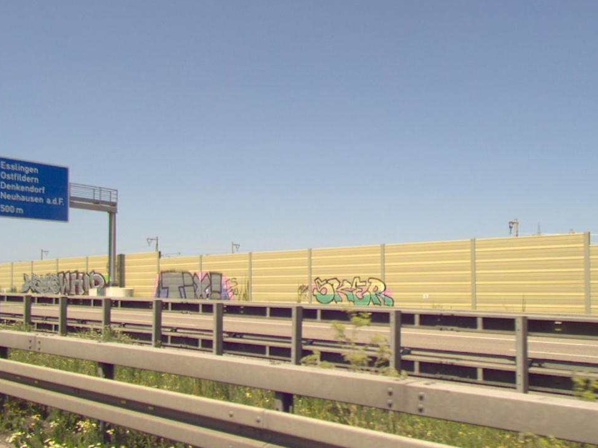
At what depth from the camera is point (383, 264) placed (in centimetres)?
3205

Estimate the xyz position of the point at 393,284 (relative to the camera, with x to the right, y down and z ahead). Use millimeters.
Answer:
(4857, 3073, 31656)

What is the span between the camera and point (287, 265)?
3663 centimetres

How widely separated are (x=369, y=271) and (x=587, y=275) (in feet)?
35.5

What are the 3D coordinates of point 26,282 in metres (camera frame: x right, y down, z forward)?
(-26.45, 5.53, 59.34)

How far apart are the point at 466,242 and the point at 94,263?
33404 mm

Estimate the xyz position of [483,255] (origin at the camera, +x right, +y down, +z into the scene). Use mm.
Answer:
(8500, 1459, 28661)

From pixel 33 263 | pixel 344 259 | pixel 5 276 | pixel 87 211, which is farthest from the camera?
pixel 5 276

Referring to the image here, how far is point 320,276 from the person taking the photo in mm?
34813

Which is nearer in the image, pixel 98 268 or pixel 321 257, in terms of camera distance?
pixel 321 257

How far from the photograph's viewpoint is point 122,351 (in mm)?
12500

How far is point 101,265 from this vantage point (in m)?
50.5

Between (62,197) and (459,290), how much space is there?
96.6 feet

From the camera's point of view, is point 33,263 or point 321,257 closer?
point 321,257

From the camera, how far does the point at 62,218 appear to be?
44.4m

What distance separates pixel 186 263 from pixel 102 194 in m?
9.53

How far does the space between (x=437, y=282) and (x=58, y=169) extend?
28803 mm

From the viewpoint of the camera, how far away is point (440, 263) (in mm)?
29972

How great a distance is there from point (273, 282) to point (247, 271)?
2464 millimetres

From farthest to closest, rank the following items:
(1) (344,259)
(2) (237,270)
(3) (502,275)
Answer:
(2) (237,270)
(1) (344,259)
(3) (502,275)

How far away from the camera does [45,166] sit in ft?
144

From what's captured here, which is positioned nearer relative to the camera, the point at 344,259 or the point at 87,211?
the point at 344,259

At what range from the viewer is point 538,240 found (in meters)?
27.1
